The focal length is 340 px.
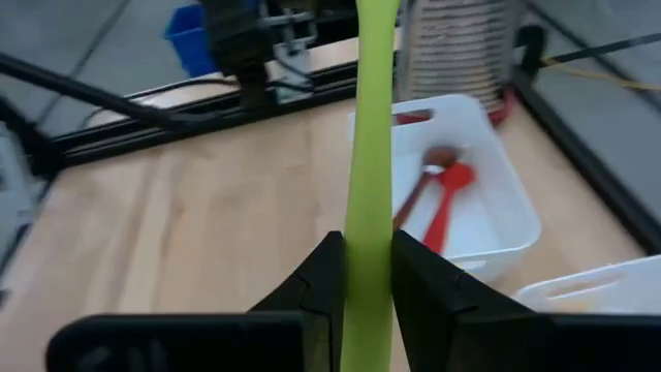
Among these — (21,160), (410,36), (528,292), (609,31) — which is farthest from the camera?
(609,31)

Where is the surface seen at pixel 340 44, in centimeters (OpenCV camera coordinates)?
(1.5, -27.0, 62.5)

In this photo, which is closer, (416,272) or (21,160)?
(416,272)

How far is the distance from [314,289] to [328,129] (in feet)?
1.439

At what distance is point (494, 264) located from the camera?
0.871 ft

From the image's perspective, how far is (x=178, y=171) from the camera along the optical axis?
1.648 ft

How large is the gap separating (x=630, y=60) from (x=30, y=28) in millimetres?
4804

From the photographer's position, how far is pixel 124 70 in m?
2.347

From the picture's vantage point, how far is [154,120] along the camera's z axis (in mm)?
523

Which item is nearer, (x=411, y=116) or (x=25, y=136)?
(x=411, y=116)

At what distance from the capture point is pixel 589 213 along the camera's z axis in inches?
13.16

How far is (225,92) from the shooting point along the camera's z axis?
59.1 cm

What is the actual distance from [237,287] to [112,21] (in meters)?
3.642

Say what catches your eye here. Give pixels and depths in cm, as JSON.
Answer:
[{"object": "brown spoon", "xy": [414, 196], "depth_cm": 36.0}]

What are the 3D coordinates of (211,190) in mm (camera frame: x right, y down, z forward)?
(-167, 2, 464)

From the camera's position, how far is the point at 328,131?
1.609 ft

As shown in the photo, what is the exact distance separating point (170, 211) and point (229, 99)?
0.698ft

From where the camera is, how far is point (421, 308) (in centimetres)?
7.3
